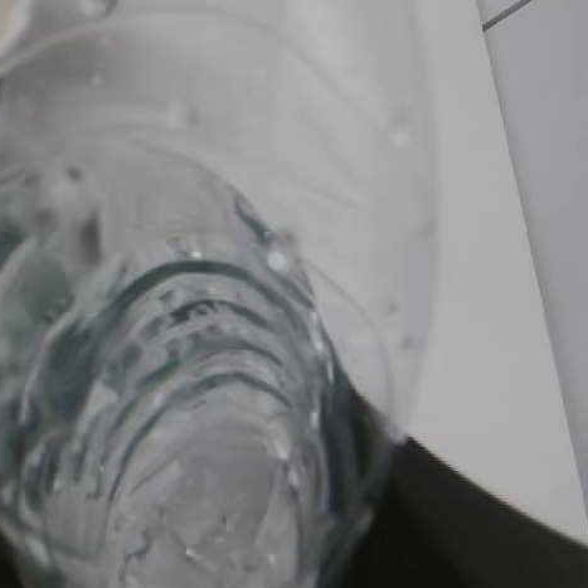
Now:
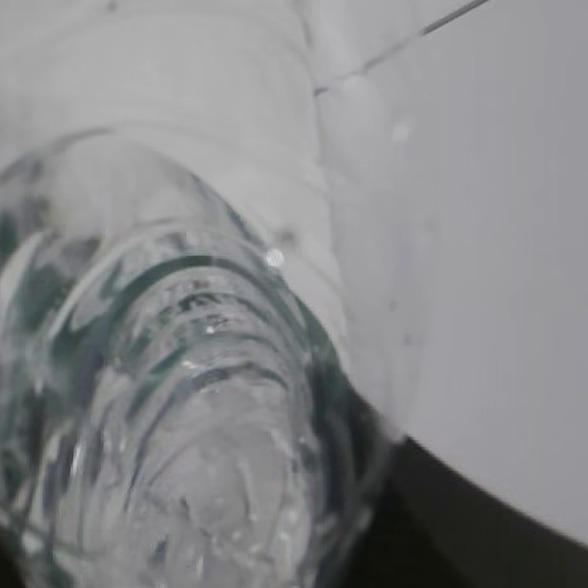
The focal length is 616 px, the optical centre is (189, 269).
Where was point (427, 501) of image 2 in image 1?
on the gripper
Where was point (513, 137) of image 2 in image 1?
out of view
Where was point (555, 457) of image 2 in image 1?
out of view
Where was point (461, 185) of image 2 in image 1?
out of view
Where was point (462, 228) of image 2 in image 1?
out of view
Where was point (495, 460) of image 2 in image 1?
out of view
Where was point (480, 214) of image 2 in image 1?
out of view
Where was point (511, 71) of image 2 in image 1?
out of view
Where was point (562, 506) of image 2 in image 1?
out of view
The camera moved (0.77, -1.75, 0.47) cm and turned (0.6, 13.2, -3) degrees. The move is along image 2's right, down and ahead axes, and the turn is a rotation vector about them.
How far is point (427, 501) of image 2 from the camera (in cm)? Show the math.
In image 1: it moves with the camera, so can't triangulate
Depth by eye ≈ 7.3 cm
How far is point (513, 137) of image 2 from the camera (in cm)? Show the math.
In image 1: out of view, so can't triangulate
Depth by eye ≈ 38.4 cm
